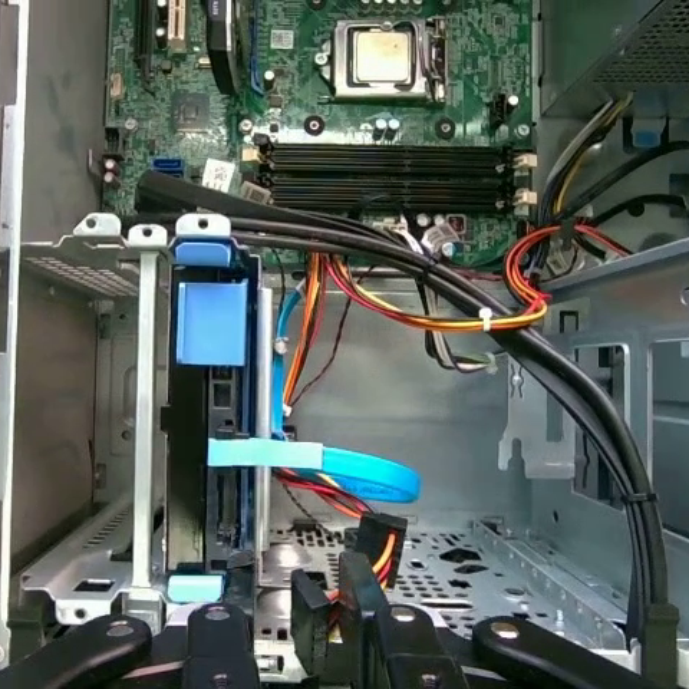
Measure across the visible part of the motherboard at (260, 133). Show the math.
Real size ≈ 24.3 cm
Edge pixels: (106, 133), (531, 133)
Size in the image = 531 - 106 = 425 px
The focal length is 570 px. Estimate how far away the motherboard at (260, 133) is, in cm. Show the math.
Depth = focal length * real size / size in the image = 570 * 24.3 / 425 = 32.6 cm
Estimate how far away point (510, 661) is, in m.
0.10
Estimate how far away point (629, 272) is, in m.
0.24
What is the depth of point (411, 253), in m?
0.26
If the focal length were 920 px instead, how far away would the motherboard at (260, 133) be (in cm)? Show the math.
Depth = focal length * real size / size in the image = 920 * 24.3 / 425 = 52.6 cm
